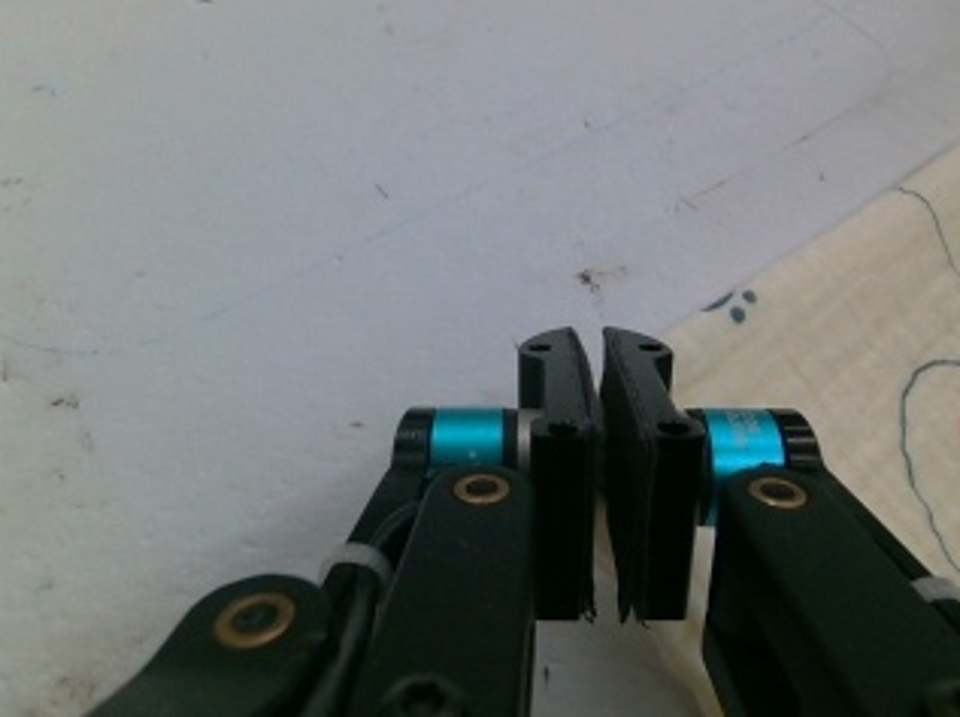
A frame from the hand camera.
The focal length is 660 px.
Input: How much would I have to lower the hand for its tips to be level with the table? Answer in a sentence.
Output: The drop is 0.027 meters.
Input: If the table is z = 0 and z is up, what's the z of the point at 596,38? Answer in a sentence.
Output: Its height is 0.000 meters.
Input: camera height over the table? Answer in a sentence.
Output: The camera is at 0.123 meters.
